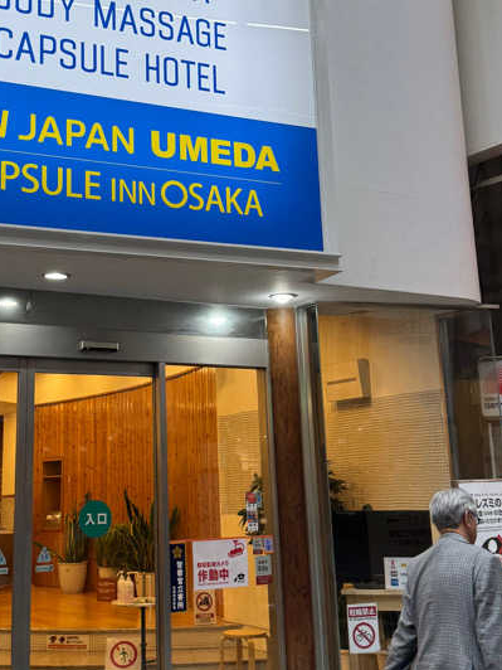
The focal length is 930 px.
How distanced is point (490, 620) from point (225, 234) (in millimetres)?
2487

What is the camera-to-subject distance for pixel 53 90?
193 inches

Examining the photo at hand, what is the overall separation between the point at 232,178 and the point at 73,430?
1.86m

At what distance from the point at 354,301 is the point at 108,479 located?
82.2 inches

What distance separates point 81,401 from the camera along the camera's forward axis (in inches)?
233

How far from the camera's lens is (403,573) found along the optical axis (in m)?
6.42

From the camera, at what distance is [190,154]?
17.3 feet

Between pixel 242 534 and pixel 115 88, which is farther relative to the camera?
pixel 242 534

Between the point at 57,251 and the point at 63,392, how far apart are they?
4.32 feet

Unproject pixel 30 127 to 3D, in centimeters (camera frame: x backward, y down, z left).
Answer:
(-479, -110, 117)

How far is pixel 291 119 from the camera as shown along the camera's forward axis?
5703mm

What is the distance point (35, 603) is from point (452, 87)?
4513 millimetres

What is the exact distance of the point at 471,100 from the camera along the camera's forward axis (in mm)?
6990

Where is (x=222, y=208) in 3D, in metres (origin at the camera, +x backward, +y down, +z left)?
(-5.34, -0.73, 0.17)

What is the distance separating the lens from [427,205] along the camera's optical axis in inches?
251

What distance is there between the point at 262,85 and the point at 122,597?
3297mm

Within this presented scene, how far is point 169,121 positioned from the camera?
17.2ft

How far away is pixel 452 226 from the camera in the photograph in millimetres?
6496

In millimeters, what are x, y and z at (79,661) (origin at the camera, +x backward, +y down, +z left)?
(-5700, 1967, 1041)

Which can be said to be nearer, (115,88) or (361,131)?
(115,88)

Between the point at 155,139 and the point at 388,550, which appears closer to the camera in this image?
the point at 155,139
